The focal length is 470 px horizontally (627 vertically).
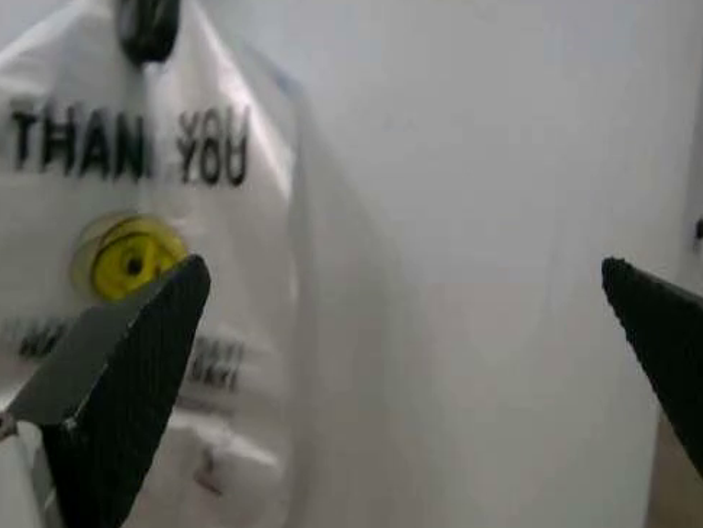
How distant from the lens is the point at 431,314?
454 millimetres

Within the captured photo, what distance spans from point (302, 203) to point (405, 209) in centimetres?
9.8

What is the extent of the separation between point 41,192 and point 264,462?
0.26 m

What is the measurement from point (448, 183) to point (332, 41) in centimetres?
14.6

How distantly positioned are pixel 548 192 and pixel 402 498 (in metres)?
0.27

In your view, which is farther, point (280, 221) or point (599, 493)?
point (599, 493)

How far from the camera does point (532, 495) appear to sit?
467mm

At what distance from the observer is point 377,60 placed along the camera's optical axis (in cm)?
43.5

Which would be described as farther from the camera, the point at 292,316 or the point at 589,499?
the point at 589,499

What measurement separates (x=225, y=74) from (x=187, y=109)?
0.150 ft

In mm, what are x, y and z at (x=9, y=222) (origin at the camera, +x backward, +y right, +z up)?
(-395, -289, 26)

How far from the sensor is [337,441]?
0.47 meters

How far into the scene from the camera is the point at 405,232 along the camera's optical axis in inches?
17.66

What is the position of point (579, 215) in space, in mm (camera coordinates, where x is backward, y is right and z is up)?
(-441, 214, 34)

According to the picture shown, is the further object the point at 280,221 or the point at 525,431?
the point at 525,431

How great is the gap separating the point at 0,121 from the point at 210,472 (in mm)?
278

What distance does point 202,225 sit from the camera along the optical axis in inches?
15.94

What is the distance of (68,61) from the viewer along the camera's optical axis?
403 mm

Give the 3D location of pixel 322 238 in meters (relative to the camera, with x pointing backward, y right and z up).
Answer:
(-0.452, -0.028, 0.018)

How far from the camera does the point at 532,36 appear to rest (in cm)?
42.8

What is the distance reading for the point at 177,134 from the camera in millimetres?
411
